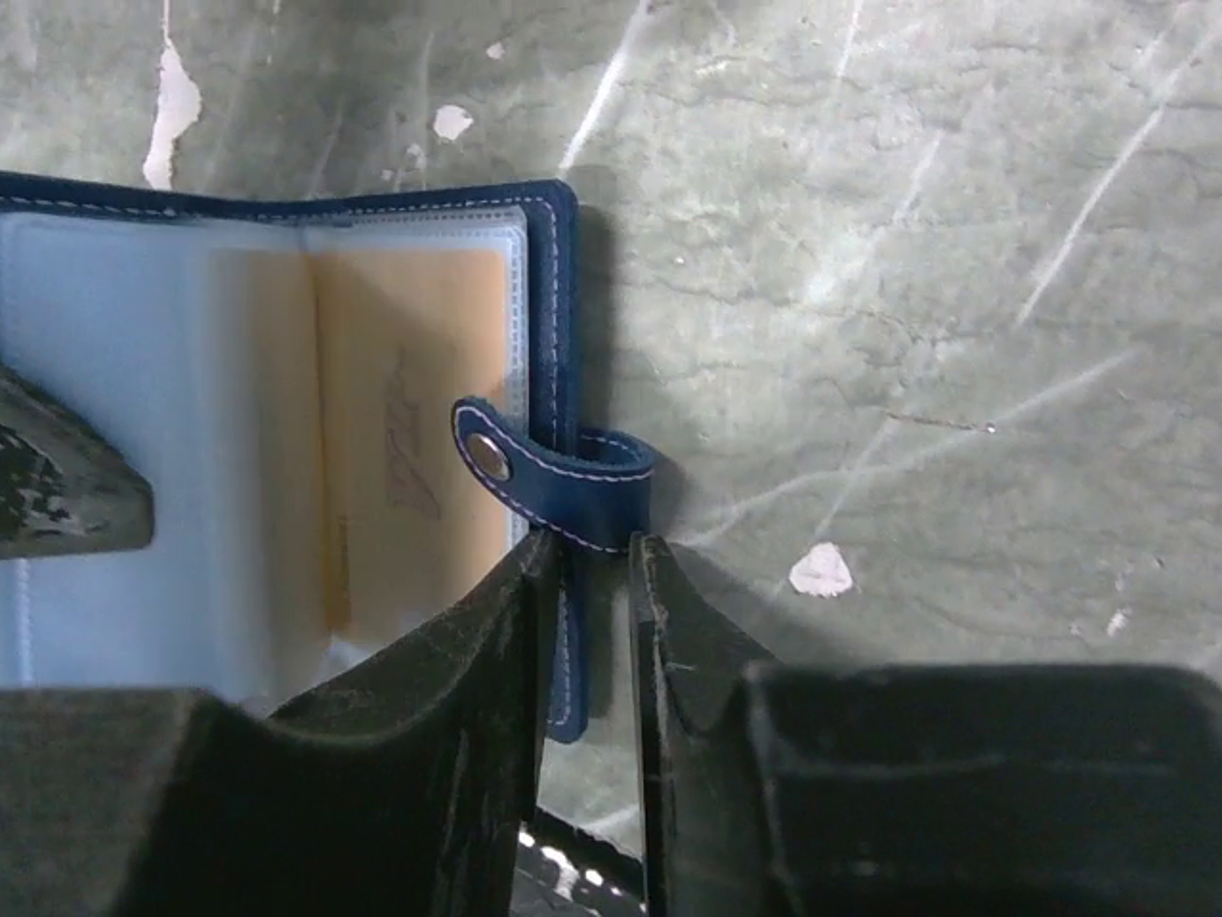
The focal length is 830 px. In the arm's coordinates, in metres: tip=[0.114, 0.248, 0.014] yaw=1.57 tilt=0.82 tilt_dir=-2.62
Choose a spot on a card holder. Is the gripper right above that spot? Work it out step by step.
Card holder: at (566, 472)
Going straight down, the gripper lands at: (592, 558)
Gap right in the picture ≈ 0.001 m
Gap up in the picture ≈ 0.017 m
Picture right, in the arm's axes = (cos(yaw), sin(yaw)) = (cos(1.57), sin(1.57)) = (0.001, 1.000)
Picture up, in the arm's axes = (-sin(yaw), cos(yaw)) = (-1.000, 0.001)
Move = gap right × picture right + gap up × picture up = 0.001 × (0.001, 1.000) + 0.017 × (-1.000, 0.001) = (-0.017, 0.001) m
Target = tip + move = (0.114, 0.248) + (-0.017, 0.001) = (0.097, 0.249) m
Length of the move = √((-0.017)² + 0.001²) = 0.017 m
Lined up (within 0.02 m)? 0.017 < 0.02, so yes
